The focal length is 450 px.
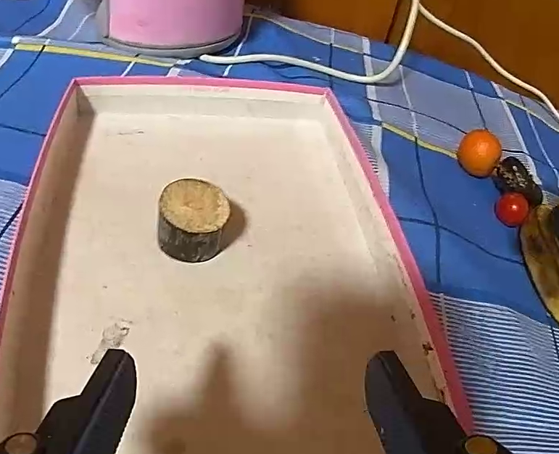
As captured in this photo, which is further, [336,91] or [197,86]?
[336,91]

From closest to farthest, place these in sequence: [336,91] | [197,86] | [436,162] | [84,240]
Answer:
[84,240]
[197,86]
[436,162]
[336,91]

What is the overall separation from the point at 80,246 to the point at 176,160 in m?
0.089

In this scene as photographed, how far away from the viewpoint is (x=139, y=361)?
0.183 metres

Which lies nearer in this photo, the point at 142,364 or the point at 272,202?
the point at 142,364

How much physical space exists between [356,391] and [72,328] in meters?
0.134

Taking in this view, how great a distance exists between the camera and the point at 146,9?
332mm

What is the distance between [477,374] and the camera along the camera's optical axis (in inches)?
8.48

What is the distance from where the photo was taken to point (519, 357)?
0.230m

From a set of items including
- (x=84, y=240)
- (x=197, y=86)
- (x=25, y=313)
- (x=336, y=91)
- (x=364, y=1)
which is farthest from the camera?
(x=364, y=1)

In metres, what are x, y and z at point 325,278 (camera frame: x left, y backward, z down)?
(-0.024, -0.236, 0.027)

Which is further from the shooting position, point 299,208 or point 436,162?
point 436,162

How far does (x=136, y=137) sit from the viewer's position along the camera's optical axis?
287 millimetres

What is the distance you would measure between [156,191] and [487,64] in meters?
0.470

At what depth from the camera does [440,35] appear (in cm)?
50.8

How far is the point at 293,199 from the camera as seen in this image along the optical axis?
27.3 cm

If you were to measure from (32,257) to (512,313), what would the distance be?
278mm

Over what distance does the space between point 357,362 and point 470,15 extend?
486 millimetres

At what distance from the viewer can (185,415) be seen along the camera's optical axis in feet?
0.559

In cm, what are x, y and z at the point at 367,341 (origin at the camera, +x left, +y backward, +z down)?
(-4.4, -21.4, 5.6)

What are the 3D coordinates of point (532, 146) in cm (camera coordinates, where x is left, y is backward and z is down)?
(-27.3, -42.0, -8.8)

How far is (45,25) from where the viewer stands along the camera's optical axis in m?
0.399

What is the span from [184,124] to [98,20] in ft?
0.517
